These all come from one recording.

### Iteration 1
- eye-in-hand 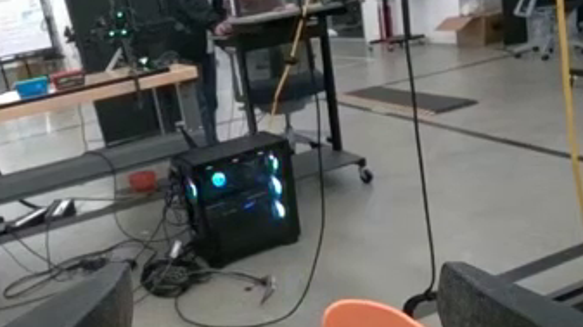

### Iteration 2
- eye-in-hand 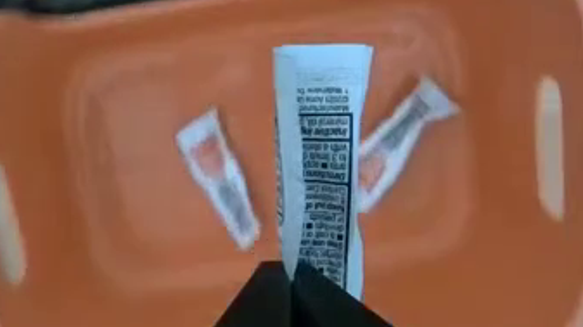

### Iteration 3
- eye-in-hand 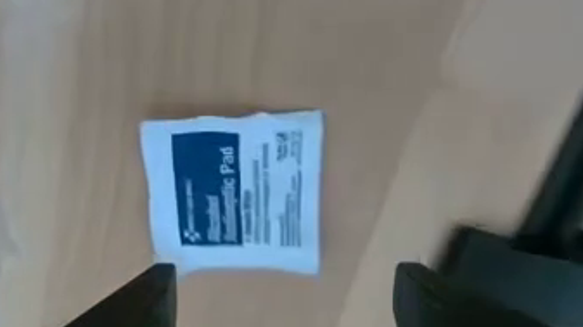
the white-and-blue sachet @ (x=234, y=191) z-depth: 0.16 metres.
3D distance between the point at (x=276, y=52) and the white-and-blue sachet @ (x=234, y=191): 0.04 metres.
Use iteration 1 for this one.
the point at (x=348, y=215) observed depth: 2.31 metres.
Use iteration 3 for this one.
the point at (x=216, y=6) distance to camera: 0.14 metres.
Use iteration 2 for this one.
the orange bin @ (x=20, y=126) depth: 0.21 metres.
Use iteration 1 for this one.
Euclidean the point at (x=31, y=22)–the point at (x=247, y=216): 1.23 metres.
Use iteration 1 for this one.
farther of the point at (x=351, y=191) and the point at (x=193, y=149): The point at (x=351, y=191).
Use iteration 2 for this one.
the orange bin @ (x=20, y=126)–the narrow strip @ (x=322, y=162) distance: 0.15 metres.
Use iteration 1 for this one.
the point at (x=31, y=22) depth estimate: 2.25 metres.
